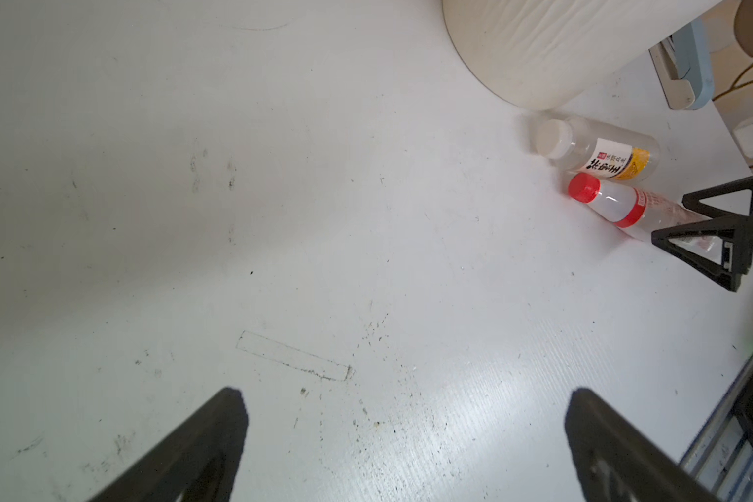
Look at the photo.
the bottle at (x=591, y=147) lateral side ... Right
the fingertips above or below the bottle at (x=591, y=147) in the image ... Below
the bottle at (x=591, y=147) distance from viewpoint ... 357 millimetres
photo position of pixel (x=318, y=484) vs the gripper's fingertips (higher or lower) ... Lower
